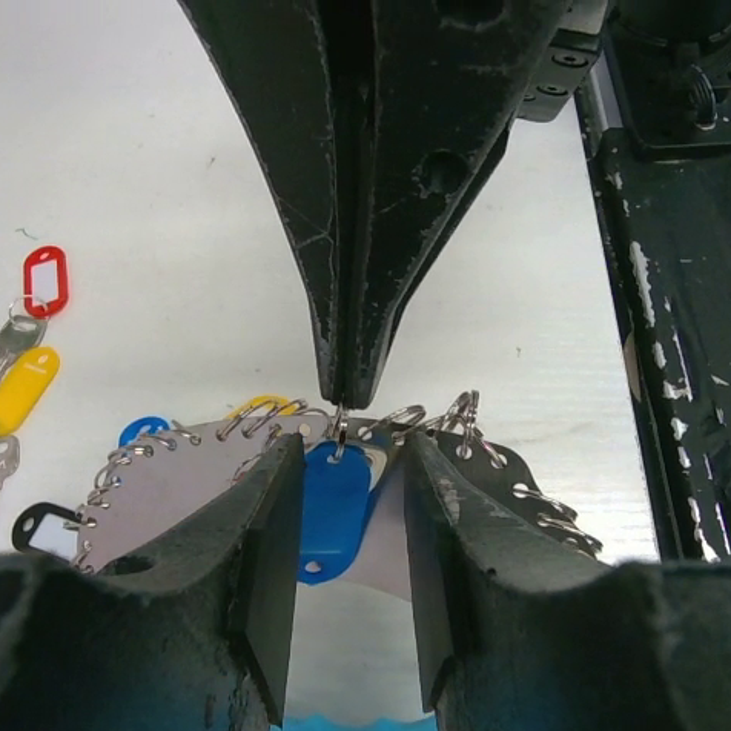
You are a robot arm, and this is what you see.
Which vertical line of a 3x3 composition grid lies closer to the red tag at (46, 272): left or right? Left
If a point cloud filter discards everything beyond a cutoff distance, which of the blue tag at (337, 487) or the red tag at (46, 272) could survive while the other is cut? The blue tag
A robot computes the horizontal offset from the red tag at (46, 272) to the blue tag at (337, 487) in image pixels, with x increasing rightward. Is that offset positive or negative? Positive
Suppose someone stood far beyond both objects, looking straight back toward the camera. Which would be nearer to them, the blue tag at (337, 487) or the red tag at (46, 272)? The red tag
